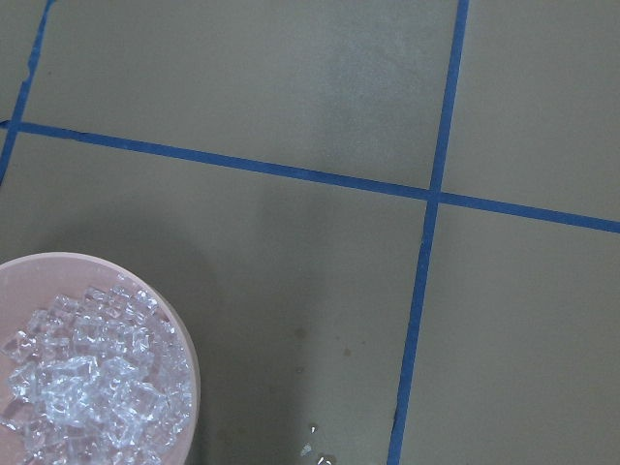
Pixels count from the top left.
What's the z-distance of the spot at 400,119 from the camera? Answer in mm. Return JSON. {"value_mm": 419}
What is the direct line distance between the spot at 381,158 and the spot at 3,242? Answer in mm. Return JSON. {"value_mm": 358}
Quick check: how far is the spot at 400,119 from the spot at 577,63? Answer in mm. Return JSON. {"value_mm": 177}
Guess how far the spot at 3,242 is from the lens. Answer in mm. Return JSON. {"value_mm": 413}
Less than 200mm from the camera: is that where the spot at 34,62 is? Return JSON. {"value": false}
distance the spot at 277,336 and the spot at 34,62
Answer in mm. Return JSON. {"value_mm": 358}
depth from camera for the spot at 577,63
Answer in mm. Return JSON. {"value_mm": 422}
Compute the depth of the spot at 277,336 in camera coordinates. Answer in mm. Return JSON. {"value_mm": 393}
